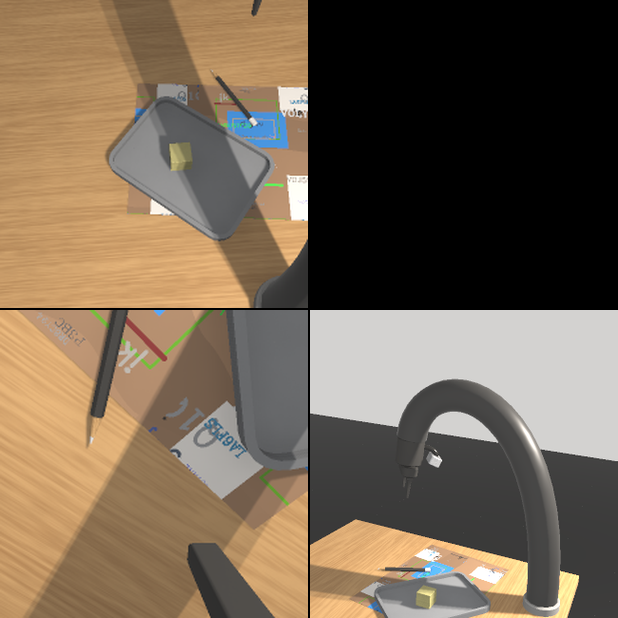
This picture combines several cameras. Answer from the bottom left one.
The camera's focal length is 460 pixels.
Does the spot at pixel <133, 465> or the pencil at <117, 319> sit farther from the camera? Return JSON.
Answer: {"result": "spot at pixel <133, 465>"}
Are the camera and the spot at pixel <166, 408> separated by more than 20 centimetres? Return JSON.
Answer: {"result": true}
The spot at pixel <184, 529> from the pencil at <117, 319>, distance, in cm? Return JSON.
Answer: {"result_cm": 17.0}
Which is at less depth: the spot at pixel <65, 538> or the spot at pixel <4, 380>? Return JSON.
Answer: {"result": "spot at pixel <4, 380>"}
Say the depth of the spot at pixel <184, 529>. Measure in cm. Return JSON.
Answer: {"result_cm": 37.0}
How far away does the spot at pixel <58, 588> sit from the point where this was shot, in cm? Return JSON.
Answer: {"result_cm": 38.1}
